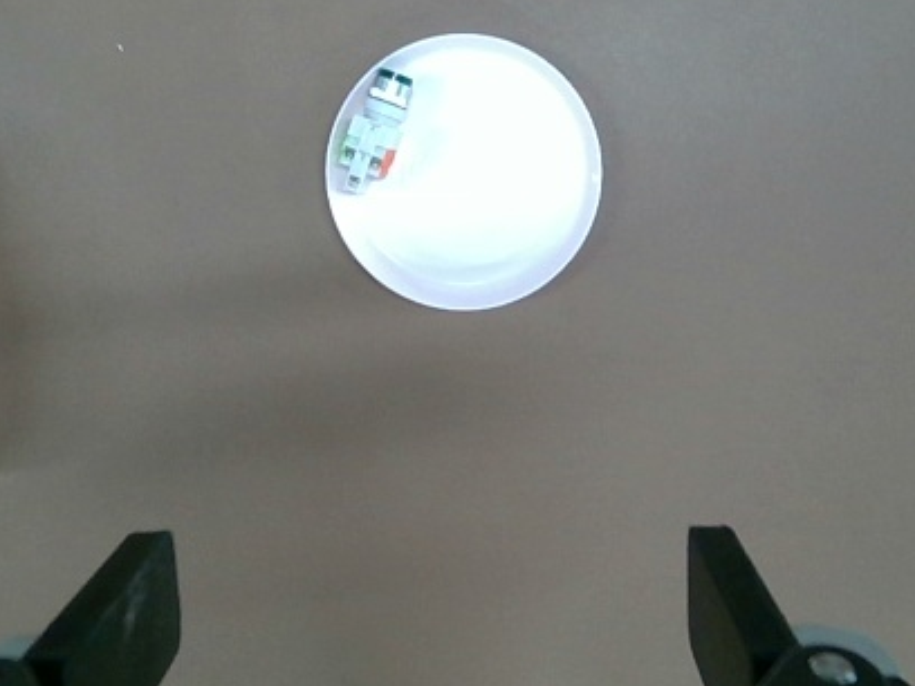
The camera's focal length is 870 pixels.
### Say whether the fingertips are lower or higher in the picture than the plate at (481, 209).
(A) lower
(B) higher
(A)

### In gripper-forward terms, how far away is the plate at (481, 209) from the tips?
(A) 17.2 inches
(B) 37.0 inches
(A)

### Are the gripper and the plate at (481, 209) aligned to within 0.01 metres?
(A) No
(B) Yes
(A)

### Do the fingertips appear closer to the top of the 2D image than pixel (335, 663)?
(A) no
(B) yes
(B)

